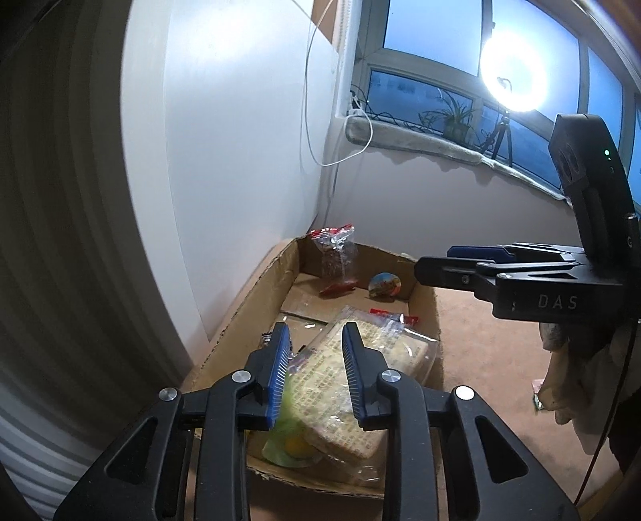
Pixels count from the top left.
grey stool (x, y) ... No grey stool in view.
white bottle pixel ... White bottle not found.
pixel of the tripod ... (504, 127)
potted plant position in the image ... (454, 120)
